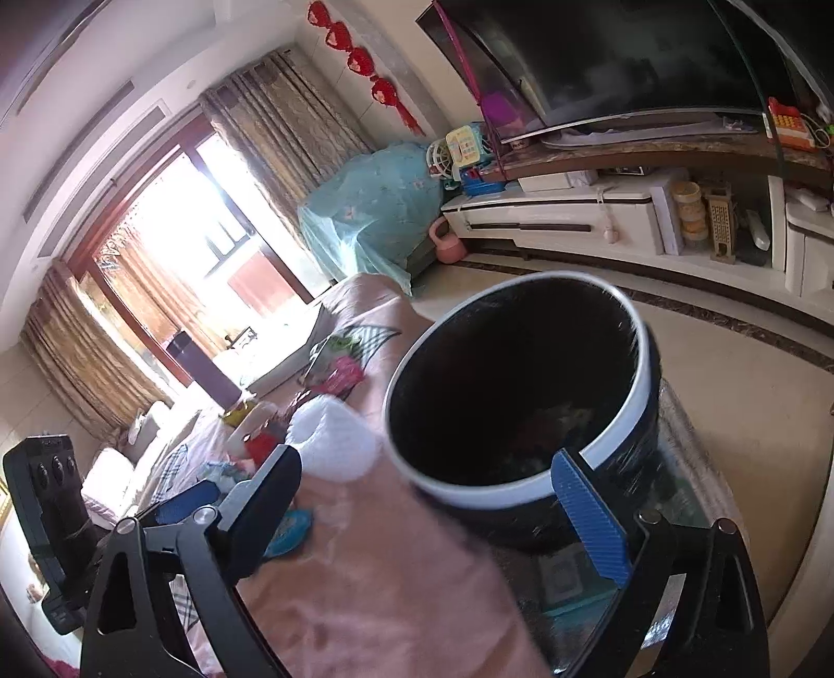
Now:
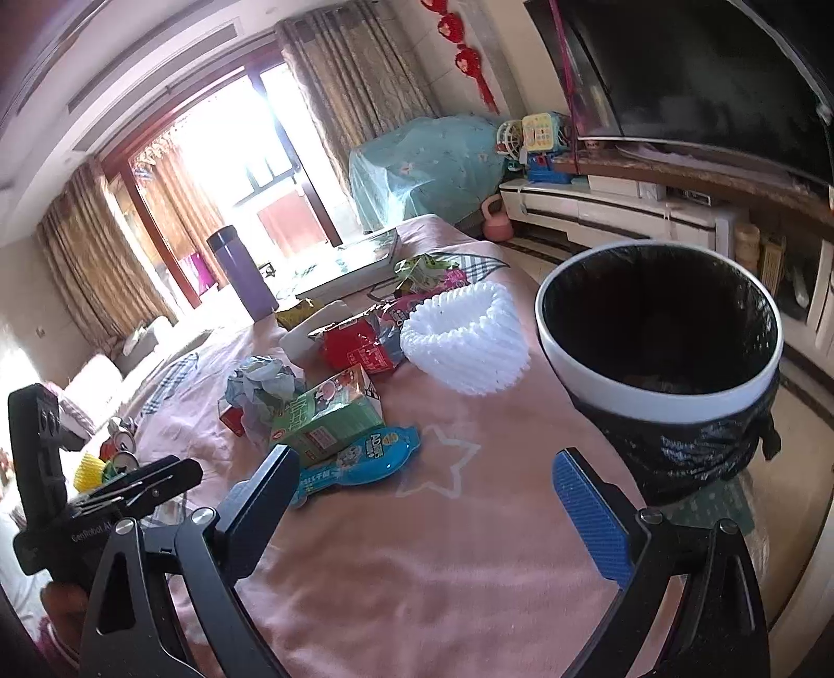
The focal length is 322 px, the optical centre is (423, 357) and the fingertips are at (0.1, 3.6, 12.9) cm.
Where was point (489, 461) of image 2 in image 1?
[350, 536]
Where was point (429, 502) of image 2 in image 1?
[315, 568]
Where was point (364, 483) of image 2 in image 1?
[279, 554]
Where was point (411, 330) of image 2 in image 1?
[292, 436]
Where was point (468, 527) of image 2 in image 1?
[335, 585]
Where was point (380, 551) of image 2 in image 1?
[291, 601]
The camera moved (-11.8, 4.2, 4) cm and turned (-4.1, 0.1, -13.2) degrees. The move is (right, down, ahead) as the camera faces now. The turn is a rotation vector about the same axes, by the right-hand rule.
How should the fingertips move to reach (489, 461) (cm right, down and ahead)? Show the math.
In image 1: (350, 536)
Lens distortion: too large to triangulate
Estimated depth ≈ 17.3 cm
Right of the camera ≈ 3.7 cm
Down from the camera ≈ 5.9 cm
Offset = (right, down, depth) − fingertips = (3.7, 5.9, 17.3) − (0.1, 3.6, 12.9) = (3.6, 2.3, 4.4) cm
Between the fingers? no
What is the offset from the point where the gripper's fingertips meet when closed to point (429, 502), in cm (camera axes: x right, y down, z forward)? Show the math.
In image 1: (315, 568)
Lens distortion: too large to triangulate
Estimated depth ≈ 16.7 cm
Right of the camera ≈ 0.3 cm
Down from the camera ≈ 8.1 cm
Offset = (right, down, depth) − fingertips = (0.3, 8.1, 16.7) − (0.1, 3.6, 12.9) = (0.2, 4.5, 3.8) cm
Between the fingers? no
